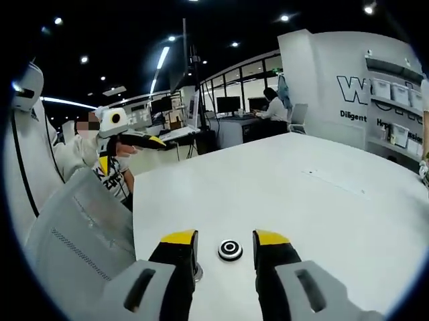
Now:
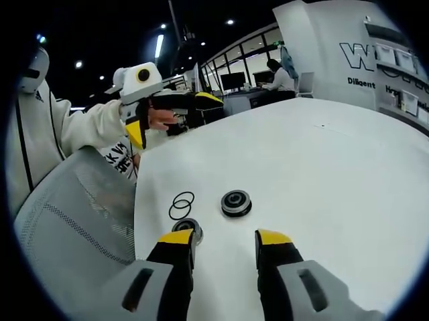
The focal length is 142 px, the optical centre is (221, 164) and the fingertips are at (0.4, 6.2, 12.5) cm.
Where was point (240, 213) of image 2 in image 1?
[234, 258]
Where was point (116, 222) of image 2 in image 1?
[113, 245]
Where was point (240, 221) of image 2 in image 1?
[234, 265]
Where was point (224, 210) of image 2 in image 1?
[220, 255]
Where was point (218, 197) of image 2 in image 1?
[215, 242]
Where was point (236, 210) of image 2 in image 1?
[231, 257]
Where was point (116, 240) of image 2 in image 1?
[114, 264]
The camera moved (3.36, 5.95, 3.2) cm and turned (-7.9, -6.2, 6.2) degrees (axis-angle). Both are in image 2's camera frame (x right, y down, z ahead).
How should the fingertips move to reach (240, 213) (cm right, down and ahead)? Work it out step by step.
Same point in image 1: (234, 258)
Lens distortion: too large to triangulate
Estimated depth ≈ 18.0 cm
Right of the camera ≈ 2.5 cm
Down from the camera ≈ 6.6 cm
From the fingertips = (right, down, depth) - fingertips = (2.5, 6.6, 18.0) - (0.4, 6.2, 12.5) = (2.1, 0.4, 5.5) cm
Between the fingers? no
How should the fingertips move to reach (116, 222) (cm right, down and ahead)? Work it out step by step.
Same point in image 1: (113, 245)
Lens distortion: too large to triangulate
Estimated depth ≈ 19.8 cm
Right of the camera ≈ -19.9 cm
Down from the camera ≈ 11.1 cm
From the fingertips = (right, down, depth) - fingertips = (-19.9, 11.1, 19.8) - (0.4, 6.2, 12.5) = (-20.3, 4.9, 7.3) cm
Between the fingers? no
